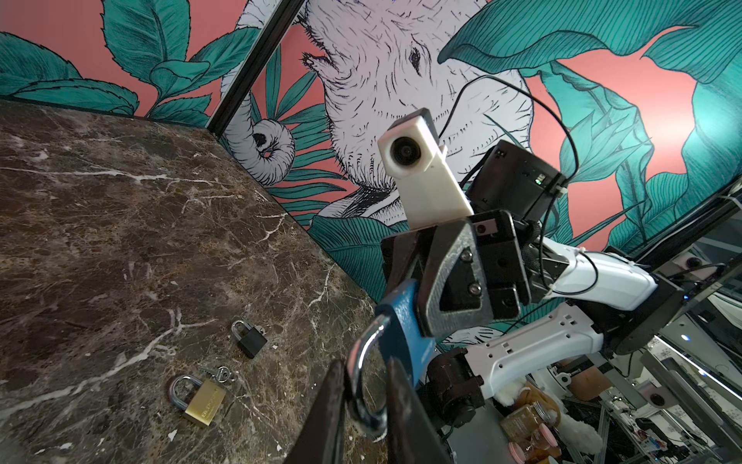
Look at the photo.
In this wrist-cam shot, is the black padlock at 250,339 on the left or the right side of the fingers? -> Hmm, left.
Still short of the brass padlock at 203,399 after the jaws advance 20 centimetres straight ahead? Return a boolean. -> false
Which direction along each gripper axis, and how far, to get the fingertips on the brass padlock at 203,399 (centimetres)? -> The fingertips will meet the brass padlock at 203,399 after a gripper-frame move of 16.2 centimetres left, 18.3 centimetres down and 10.4 centimetres forward.
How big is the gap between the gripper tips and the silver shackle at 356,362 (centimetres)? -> 1.1 centimetres in a straight line.
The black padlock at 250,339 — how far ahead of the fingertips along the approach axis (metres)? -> 0.189 metres from the fingertips.
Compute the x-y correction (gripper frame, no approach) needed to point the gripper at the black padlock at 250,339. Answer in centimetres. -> The gripper should go 14.9 centimetres left and 20.0 centimetres down.
